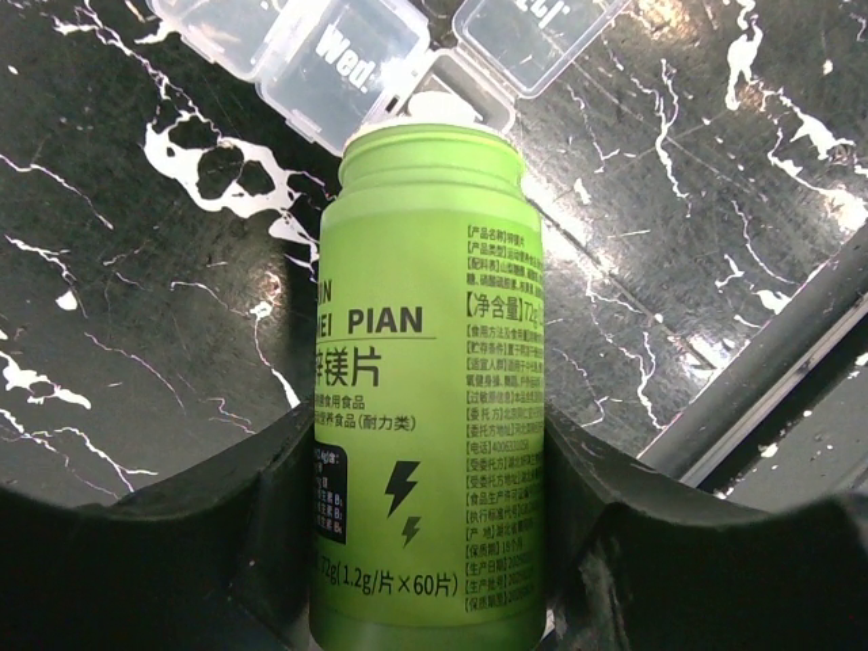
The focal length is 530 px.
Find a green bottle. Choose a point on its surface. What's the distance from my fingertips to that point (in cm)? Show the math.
Where the fingertips would meet: pixel (429, 399), depth ≈ 14.9 cm
Green bottle: pixel (429, 461), depth ≈ 9.2 cm
Ahead = object depth - fingertip depth = 9.2 - 14.9 = -5.7 cm
Right of the fingertips ≈ 0.1 cm
Down from the fingertips ≈ 0.4 cm
Total distance = √(ahead² + right² + down²) = √((-5.7)² + 0.1² + 0.4²) = 5.7 cm
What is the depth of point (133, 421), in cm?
17.5
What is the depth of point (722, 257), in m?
0.183
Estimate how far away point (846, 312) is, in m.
0.206
